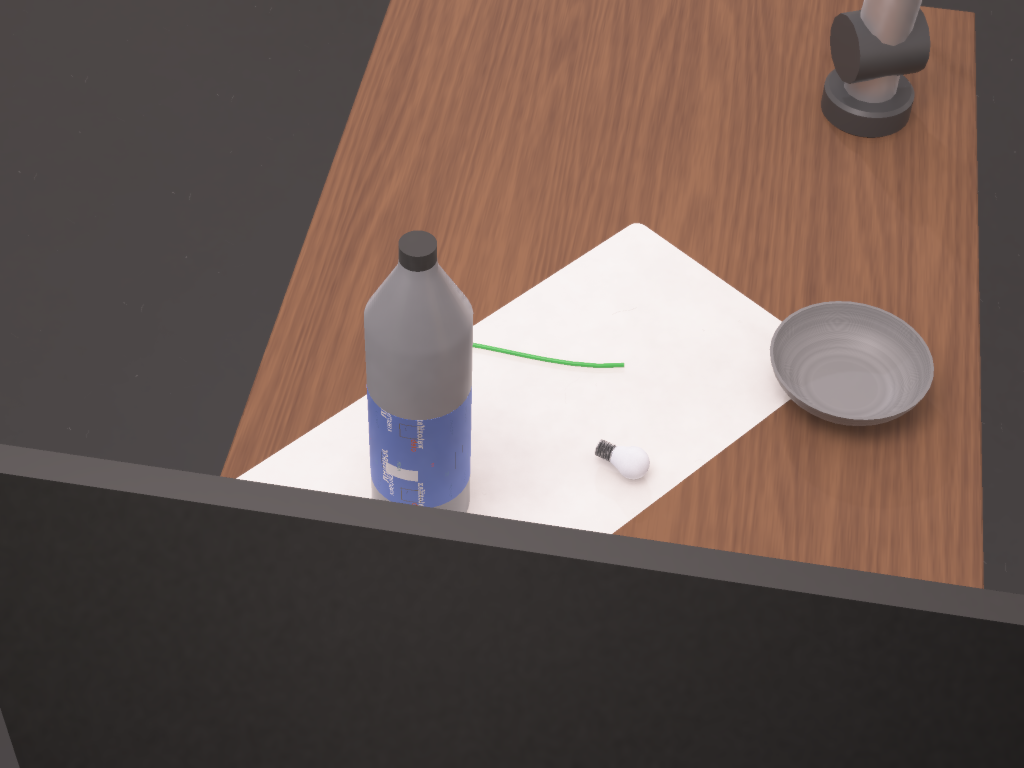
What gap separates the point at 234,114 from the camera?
9.724 ft

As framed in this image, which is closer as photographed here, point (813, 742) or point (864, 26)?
point (813, 742)

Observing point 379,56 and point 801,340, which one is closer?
point 801,340

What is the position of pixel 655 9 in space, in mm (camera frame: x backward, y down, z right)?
(-2145, -442, 169)

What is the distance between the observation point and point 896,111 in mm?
1975

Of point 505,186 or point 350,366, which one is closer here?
point 350,366

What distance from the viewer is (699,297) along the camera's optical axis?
181.7 centimetres

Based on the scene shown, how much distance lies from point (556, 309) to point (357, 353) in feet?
0.668

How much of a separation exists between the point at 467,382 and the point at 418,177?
491mm

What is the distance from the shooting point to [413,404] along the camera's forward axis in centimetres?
147.4

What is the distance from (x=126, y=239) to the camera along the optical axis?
2.755m

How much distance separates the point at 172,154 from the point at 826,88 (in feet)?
4.124

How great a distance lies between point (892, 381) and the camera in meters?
1.738

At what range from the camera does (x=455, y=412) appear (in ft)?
4.921

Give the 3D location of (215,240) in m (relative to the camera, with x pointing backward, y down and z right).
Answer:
(-2.759, -0.218, -0.450)

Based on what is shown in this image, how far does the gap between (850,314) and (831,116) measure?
1.071 ft

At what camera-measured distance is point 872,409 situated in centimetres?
171.5
